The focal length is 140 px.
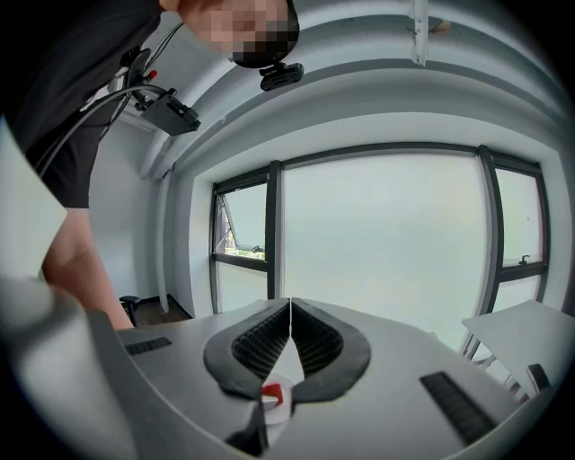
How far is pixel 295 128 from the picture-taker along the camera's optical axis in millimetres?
679

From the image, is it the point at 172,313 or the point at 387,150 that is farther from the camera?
the point at 172,313

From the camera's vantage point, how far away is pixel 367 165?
0.790m

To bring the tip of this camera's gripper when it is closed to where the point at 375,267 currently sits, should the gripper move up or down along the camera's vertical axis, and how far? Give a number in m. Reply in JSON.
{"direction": "down", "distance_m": 0.183}

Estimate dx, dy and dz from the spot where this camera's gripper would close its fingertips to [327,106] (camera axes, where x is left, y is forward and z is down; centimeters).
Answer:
(-21.7, 47.9, -74.0)

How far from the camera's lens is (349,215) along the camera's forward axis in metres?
0.854

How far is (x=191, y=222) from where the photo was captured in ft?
4.116

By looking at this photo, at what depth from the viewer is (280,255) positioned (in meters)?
1.060

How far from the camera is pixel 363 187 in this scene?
81.0cm

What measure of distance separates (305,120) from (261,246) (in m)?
1.120

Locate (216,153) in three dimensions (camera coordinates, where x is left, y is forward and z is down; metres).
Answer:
(0.657, 1.050, -0.698)

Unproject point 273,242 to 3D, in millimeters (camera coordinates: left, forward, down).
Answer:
(123, 1031, 92)

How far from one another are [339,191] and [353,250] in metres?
0.406

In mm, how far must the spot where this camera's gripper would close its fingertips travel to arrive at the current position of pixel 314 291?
959

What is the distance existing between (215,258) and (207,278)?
27.4cm

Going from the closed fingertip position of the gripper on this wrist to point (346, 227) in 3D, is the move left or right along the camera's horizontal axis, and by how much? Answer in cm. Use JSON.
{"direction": "right", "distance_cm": 38.3}

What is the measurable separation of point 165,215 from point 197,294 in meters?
1.123

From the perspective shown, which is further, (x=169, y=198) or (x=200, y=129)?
(x=169, y=198)

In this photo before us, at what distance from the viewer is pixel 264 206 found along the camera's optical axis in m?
1.251

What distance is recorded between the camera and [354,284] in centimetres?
82.3

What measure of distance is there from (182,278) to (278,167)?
66.06 inches

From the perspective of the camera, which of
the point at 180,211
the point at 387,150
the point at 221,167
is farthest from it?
the point at 180,211

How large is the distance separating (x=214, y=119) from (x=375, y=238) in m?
1.334

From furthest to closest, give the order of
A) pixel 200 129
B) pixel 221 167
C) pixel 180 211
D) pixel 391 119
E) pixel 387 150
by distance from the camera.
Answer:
pixel 180 211 → pixel 221 167 → pixel 200 129 → pixel 387 150 → pixel 391 119

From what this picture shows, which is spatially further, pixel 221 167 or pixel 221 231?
pixel 221 231

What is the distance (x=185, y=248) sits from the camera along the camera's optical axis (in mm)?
1294

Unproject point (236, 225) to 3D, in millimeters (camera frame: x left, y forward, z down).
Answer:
(613, 1515, -49)
